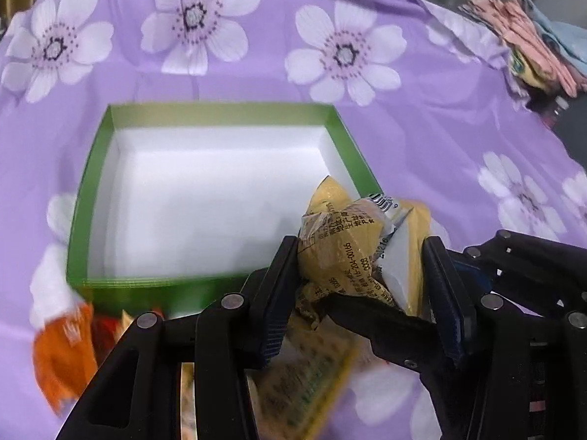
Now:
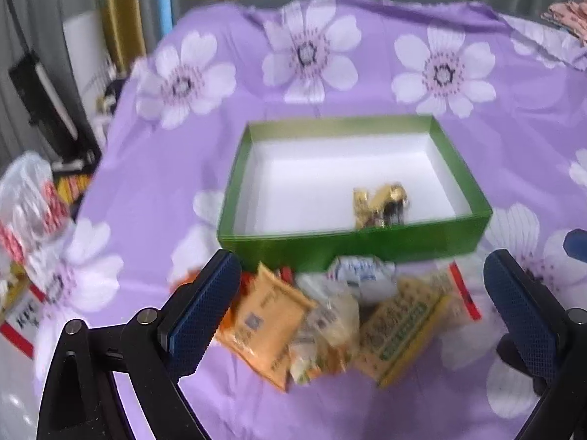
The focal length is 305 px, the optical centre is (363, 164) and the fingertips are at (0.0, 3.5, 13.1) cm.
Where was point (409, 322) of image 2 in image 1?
[315, 381]
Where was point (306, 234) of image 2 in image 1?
[173, 278]
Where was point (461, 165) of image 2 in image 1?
[360, 163]
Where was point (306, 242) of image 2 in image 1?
[173, 288]
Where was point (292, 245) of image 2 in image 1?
[157, 290]
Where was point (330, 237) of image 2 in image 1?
[202, 281]
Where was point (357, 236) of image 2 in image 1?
[236, 279]
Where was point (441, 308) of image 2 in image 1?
[350, 361]
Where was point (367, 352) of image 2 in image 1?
[271, 420]
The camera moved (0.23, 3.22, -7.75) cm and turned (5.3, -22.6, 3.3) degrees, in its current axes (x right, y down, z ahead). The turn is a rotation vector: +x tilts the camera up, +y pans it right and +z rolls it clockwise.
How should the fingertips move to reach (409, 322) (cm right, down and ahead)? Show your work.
In image 1: (315, 381)
Lens distortion: too large to triangulate
Estimated depth ≈ 23.4 cm
Right of the camera ≈ 3.9 cm
Down from the camera ≈ 13.5 cm
From the fingertips = (right, down, depth) - fingertips = (3.9, 13.5, 23.4) - (0.0, 3.5, 13.1) = (3.9, 10.0, 10.3) cm
If I closed now, would that point be between the fingertips? no
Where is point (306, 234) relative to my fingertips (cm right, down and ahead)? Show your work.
In image 1: (173, 278)
Lens distortion: too large to triangulate
Estimated depth ≈ 25.7 cm
Right of the camera ≈ -4.9 cm
Down from the camera ≈ 6.1 cm
From the fingertips = (right, down, depth) - fingertips = (-4.9, 6.1, 25.7) - (0.0, 3.5, 13.1) = (-4.9, 2.6, 12.6) cm
If I closed now, would that point be between the fingertips? no
